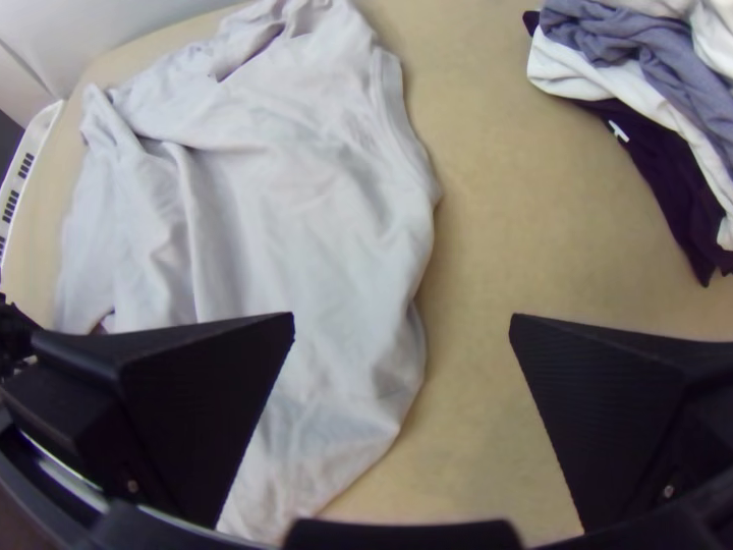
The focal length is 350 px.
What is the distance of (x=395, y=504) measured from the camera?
0.220 m

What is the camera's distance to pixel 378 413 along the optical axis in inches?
9.32

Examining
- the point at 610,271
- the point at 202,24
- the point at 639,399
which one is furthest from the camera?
the point at 202,24

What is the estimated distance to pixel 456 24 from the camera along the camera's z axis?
0.304 meters

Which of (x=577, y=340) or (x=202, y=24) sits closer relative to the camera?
(x=577, y=340)

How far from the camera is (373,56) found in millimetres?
297

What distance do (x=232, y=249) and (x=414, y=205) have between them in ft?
0.535

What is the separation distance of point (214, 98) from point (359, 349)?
33.4 cm

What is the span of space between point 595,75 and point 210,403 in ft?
1.004

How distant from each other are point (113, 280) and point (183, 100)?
0.792 feet

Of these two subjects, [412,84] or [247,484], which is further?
[412,84]

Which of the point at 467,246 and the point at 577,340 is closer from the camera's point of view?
the point at 577,340

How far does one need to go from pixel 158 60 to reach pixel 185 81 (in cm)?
14.1

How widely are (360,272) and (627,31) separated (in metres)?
0.265

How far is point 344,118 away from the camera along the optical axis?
30.0 cm

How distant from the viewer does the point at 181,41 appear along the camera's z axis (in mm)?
423

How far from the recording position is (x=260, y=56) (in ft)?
1.140

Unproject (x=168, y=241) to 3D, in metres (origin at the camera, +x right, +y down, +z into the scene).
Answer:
(-0.204, -0.028, 0.317)

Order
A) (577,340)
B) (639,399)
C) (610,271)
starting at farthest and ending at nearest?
(610,271) > (577,340) > (639,399)

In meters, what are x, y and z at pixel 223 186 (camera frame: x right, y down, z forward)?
(-0.142, -0.082, 0.315)

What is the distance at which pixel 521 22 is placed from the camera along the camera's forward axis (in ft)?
0.942

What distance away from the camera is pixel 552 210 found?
0.787 feet

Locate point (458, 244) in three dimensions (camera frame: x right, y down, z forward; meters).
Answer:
(0.068, -0.022, 0.252)
